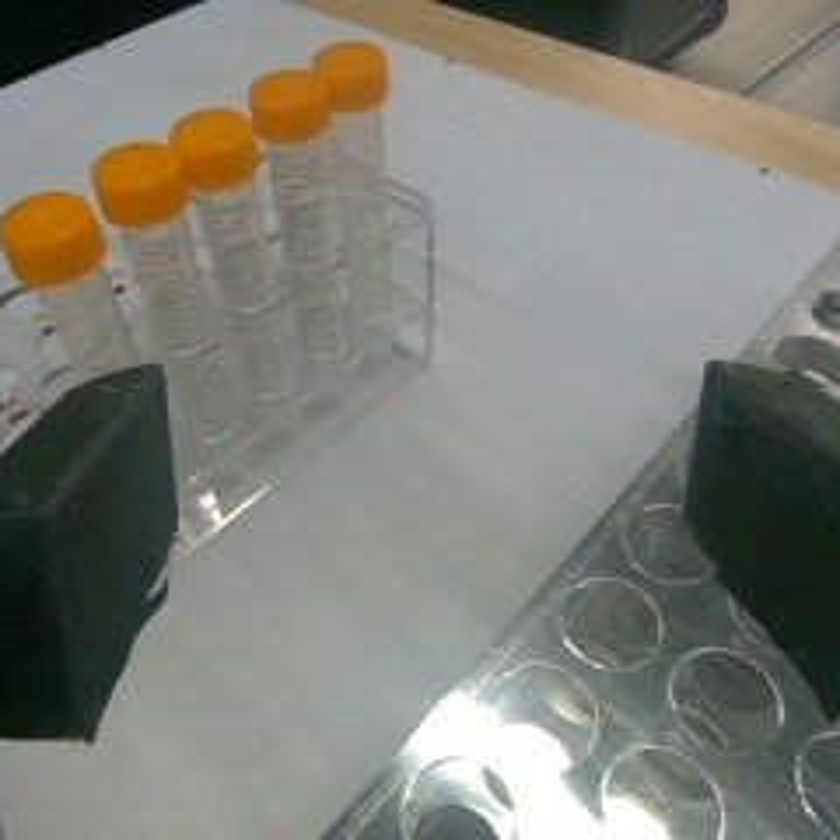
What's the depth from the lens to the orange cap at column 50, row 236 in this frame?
Around 6.3 in
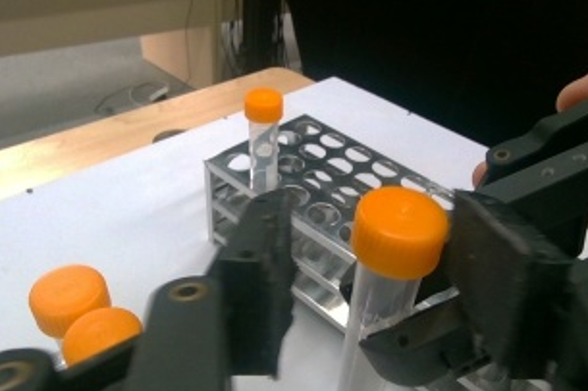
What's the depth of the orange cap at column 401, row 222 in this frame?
Around 3.6 in
